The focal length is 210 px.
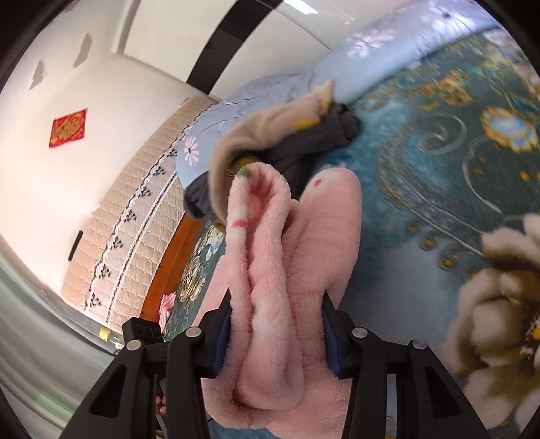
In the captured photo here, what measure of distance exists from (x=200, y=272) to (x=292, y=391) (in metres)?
0.749

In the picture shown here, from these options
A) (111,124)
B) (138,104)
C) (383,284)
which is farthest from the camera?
(138,104)

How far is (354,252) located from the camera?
13.2 centimetres

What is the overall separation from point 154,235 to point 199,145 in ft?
1.676

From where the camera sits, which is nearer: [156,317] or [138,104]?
[156,317]

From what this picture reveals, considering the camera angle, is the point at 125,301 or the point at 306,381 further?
the point at 125,301

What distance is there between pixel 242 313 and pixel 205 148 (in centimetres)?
93.1

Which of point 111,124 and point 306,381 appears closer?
point 306,381

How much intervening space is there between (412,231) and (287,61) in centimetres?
167.4

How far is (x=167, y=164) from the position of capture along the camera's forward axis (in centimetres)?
108.0

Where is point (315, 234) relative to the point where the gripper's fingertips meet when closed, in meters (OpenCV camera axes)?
(0.027, -0.038, 0.009)

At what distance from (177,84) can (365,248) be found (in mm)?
2173

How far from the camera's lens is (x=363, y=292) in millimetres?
184

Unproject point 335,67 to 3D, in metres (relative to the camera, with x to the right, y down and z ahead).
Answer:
(0.199, -0.542, 0.474)

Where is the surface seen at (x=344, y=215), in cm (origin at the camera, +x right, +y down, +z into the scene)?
(5.0, -1.5, 13.9)

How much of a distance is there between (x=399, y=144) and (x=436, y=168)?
0.083m

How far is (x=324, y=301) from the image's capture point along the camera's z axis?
0.106 m

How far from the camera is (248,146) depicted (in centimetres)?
36.9

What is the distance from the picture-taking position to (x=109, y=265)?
77.9 centimetres

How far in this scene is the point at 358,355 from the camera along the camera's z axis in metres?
0.068

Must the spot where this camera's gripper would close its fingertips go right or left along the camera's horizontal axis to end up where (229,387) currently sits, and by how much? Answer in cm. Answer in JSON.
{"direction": "left", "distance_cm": 2.1}

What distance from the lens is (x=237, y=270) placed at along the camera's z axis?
104mm

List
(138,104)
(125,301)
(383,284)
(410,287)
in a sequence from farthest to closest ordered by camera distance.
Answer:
1. (138,104)
2. (125,301)
3. (383,284)
4. (410,287)

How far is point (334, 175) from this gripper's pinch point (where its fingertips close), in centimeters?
10.2

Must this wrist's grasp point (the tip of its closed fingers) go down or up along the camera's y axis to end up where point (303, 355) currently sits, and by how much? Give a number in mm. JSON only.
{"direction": "down", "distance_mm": 21}

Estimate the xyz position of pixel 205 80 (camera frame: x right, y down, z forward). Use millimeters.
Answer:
(-625, -1444, 1430)

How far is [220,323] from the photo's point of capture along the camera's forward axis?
0.086 meters
